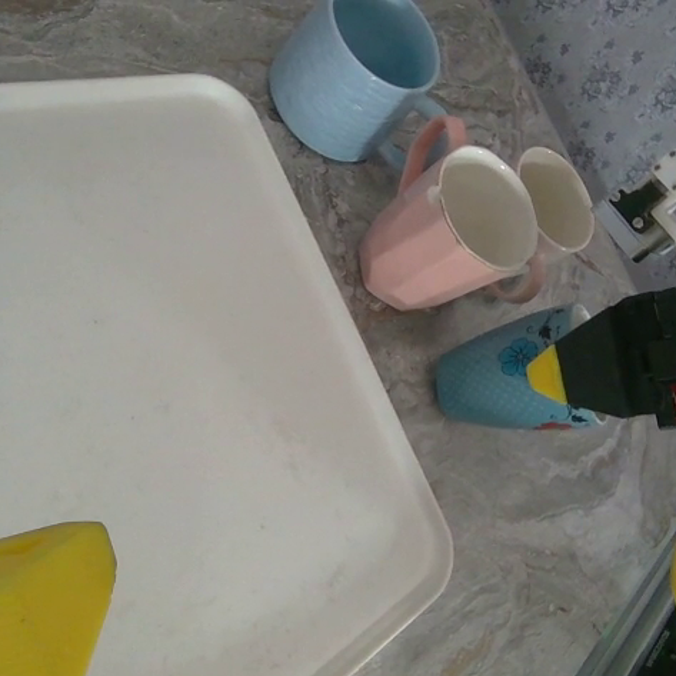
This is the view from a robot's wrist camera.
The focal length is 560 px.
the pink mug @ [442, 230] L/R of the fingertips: Right.
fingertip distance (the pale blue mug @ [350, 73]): 33.8 cm.
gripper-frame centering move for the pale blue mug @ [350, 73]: Left 2.7 cm / up 7.4 cm.
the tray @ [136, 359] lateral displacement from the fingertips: Left 14.3 cm.
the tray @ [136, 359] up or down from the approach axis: Down.
